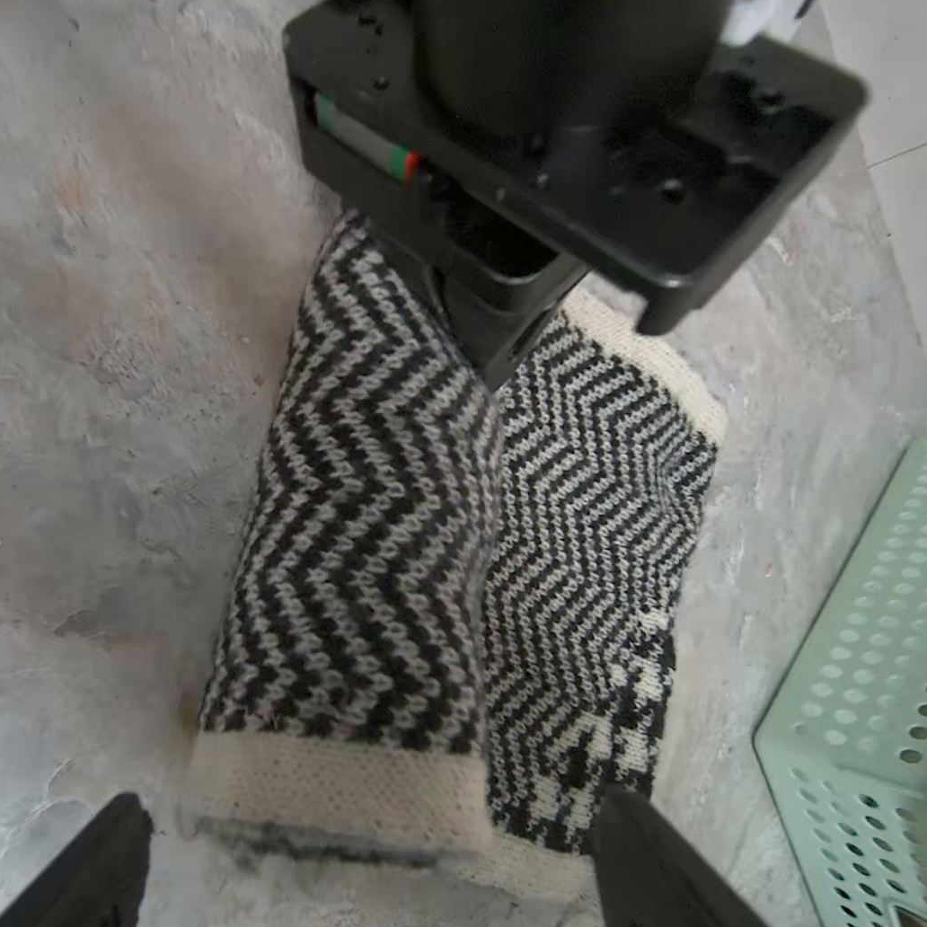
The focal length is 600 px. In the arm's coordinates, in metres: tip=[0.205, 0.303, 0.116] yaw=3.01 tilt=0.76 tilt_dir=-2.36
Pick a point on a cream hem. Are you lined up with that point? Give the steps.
Cream hem: at (339, 776)
Going straight down, the gripper lands at: (305, 737)
Gap right in the image ~ 0.006 m
Gap up in the image ~ -0.006 m
Image right, in the arm's axes = (cos(yaw), sin(yaw)) = (cos(3.01), sin(3.01)) = (-0.991, 0.131)
Image up, in the arm's axes = (-sin(yaw), cos(yaw)) = (-0.131, -0.991)
Move = gap right * image right + gap up * image up = 0.006 * (-0.991, 0.131) + (-0.006) * (-0.131, -0.991) = (-0.005, 0.007) m
Goal = tip + move = (0.205, 0.303) + (-0.005, 0.007) = (0.200, 0.310) m
Distance to move = sqrt((-0.005)**2 + 0.007**2) = 0.009 m
Lined up (within 0.02 m)? 0.009 < 0.02, so yes
